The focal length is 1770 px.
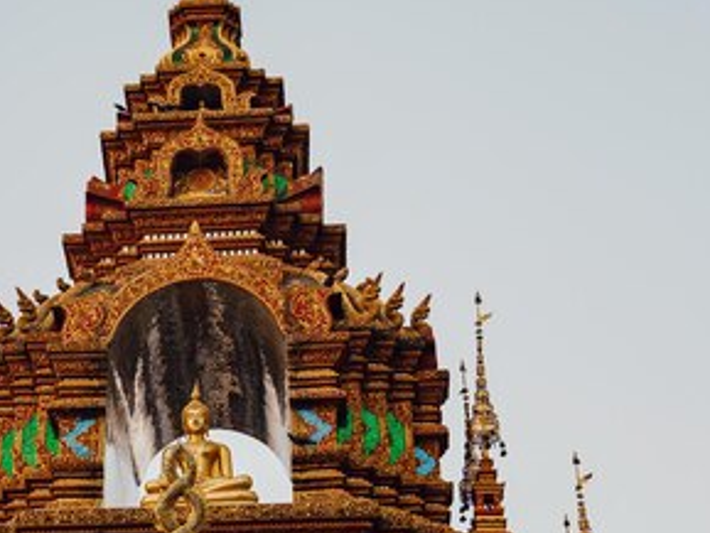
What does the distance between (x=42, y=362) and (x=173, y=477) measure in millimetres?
5073

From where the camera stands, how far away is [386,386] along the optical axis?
14.6m

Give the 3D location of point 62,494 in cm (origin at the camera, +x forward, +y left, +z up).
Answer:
(1373, 229, -179)

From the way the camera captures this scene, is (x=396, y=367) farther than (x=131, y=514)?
Yes

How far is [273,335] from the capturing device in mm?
15059

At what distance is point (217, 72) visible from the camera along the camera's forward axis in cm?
1783

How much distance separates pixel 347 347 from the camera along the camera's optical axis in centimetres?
1435

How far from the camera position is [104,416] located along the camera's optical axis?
14.2 m

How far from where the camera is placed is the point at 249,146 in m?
17.1

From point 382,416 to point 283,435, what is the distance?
173cm

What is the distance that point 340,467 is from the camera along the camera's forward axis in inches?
541

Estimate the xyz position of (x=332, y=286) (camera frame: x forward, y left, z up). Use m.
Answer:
(15.04, 0.19, -0.17)

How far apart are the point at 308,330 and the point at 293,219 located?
7.27ft

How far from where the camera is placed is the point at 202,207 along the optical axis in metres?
16.1

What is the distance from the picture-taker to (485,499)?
14.8 metres

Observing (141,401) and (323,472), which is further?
(141,401)

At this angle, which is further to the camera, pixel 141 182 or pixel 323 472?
pixel 141 182

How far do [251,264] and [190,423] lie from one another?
172 cm

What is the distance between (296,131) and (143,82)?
164 cm

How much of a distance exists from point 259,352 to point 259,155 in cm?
220

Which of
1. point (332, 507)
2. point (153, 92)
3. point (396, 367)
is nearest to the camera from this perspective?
point (332, 507)

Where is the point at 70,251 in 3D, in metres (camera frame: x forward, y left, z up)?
(17.27, 2.80, 0.15)

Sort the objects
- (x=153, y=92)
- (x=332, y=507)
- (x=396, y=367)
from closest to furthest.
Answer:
(x=332, y=507), (x=396, y=367), (x=153, y=92)
